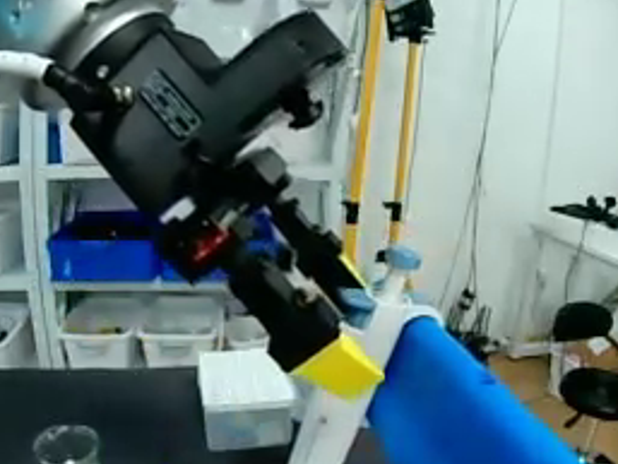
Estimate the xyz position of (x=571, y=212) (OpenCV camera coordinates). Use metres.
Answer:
(1.191, -0.117, 2.110)

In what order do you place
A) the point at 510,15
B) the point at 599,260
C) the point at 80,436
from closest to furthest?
the point at 80,436
the point at 599,260
the point at 510,15

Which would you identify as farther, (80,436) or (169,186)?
(80,436)

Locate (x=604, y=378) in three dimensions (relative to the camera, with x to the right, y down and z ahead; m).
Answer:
(1.042, 0.495, 1.518)

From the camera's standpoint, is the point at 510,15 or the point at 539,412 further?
the point at 510,15

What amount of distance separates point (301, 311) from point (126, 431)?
47.7 cm

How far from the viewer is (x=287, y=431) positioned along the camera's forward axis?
552mm

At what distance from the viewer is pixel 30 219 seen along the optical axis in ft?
5.525

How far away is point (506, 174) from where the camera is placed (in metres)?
2.568

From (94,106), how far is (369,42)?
160.5cm

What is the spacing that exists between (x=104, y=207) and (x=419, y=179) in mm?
1522

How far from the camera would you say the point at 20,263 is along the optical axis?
6.122 ft

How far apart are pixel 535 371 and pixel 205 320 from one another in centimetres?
167.4

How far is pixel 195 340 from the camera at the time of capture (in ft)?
6.065

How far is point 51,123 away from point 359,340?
1.810 meters

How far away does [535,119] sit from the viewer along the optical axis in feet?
8.328

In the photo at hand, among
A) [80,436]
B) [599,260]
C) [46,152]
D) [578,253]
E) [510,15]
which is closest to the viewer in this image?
[80,436]

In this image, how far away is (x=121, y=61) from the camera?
0.201 meters

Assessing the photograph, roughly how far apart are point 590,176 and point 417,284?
127.1cm

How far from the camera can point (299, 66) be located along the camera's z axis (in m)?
0.201

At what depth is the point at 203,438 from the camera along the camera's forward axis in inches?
21.89

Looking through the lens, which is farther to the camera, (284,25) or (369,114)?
(369,114)

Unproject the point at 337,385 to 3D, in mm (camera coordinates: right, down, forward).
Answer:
(11, 62, 199)
